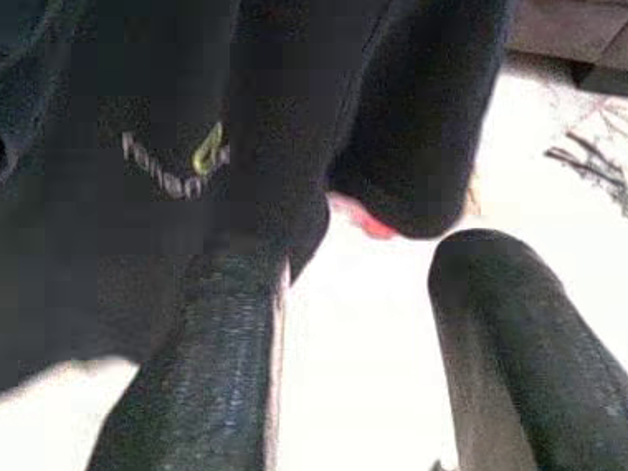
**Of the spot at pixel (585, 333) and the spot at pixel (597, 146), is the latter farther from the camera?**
Yes.

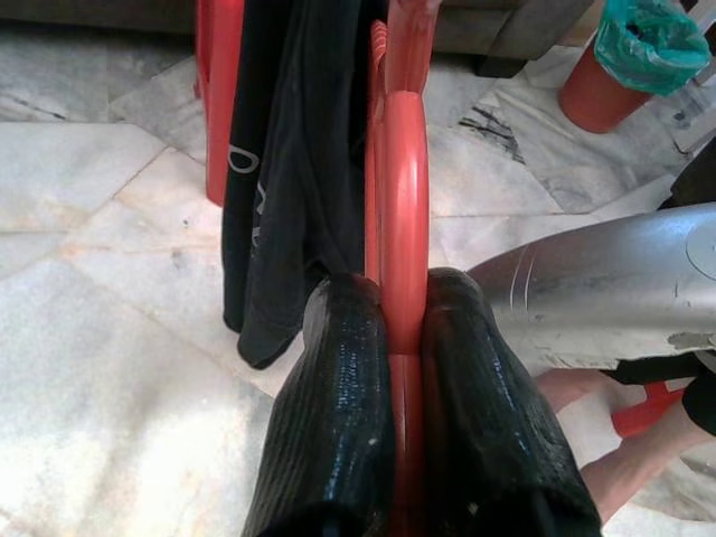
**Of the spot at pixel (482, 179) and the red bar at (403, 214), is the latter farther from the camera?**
No.

